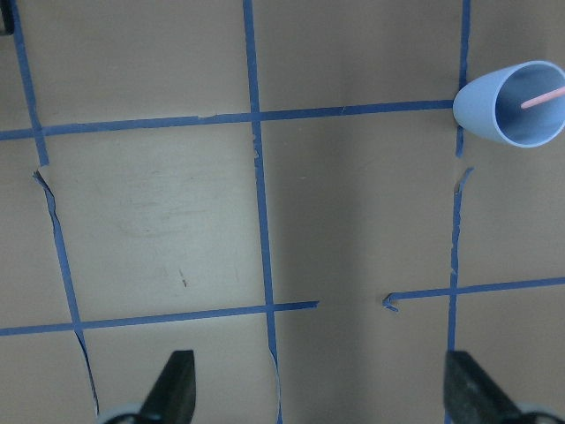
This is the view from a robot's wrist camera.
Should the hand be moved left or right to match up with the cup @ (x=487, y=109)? right
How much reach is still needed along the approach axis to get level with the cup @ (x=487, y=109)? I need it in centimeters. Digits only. 24.2
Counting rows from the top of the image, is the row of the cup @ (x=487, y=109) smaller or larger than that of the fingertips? smaller
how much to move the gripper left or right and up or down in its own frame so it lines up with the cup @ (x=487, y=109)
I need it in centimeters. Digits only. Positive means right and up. 17.7, 12.9
